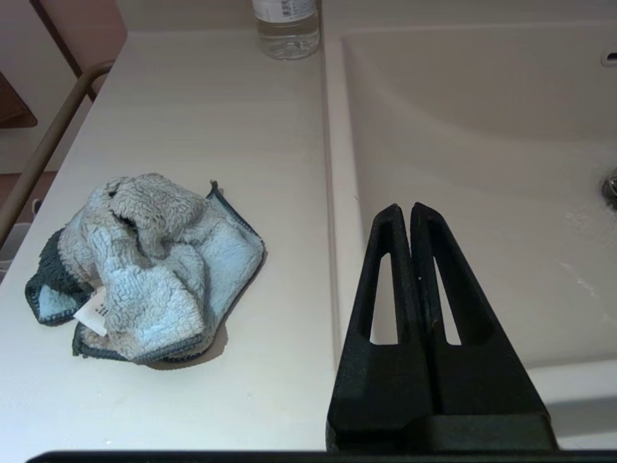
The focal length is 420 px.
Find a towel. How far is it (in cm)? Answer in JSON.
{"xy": [159, 243], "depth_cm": 26.0}
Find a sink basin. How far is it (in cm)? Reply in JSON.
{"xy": [501, 108], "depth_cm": 44.3}
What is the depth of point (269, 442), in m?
0.22
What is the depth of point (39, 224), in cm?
31.3
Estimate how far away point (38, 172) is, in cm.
39.7
